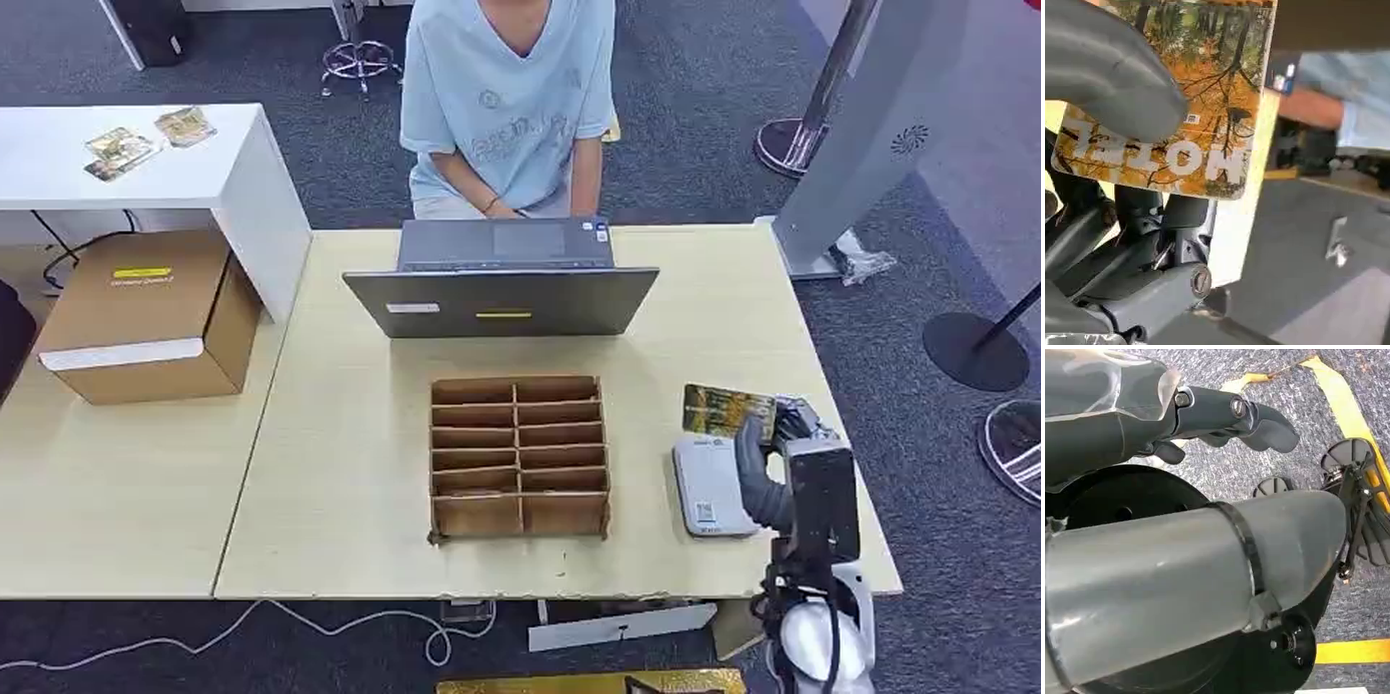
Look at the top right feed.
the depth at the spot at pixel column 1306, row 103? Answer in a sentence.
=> The distance between the camera and the spot at pixel column 1306, row 103 comes out to 87.9 cm.
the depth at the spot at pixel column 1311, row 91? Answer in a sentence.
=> The distance between the camera and the spot at pixel column 1311, row 91 comes out to 88.8 cm.
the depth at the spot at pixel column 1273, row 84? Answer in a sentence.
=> The distance between the camera and the spot at pixel column 1273, row 84 comes out to 64.1 cm.
